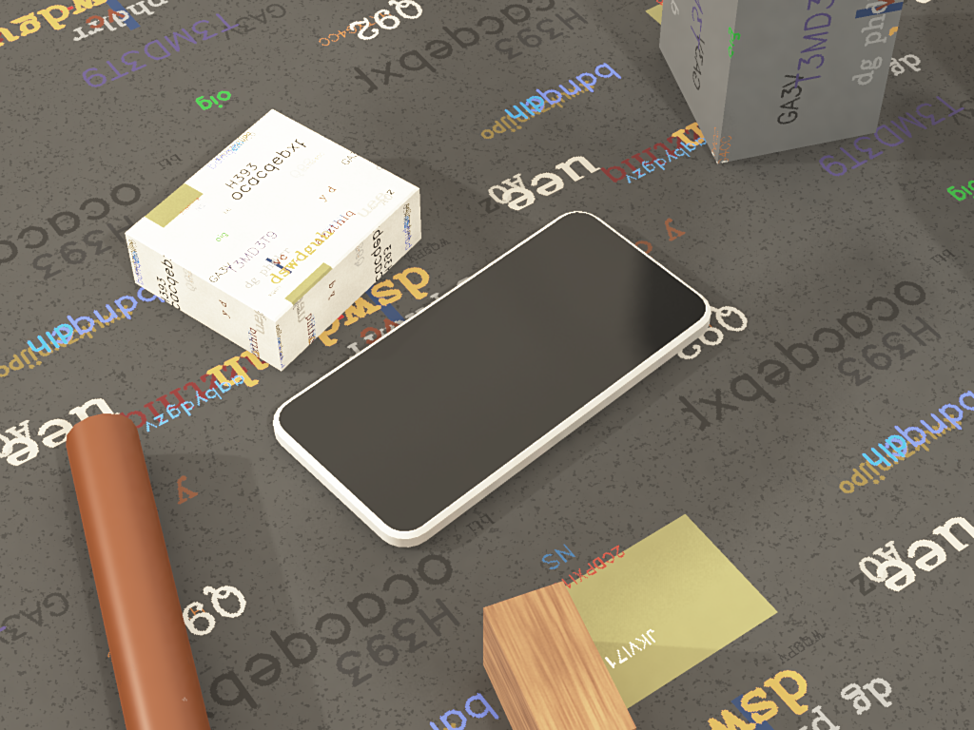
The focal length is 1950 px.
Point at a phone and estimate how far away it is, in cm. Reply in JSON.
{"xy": [489, 376], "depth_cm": 70.4}
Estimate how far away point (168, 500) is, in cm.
67.9
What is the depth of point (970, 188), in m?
0.777
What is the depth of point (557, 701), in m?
0.589
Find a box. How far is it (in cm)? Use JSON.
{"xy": [275, 238], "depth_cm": 71.9}
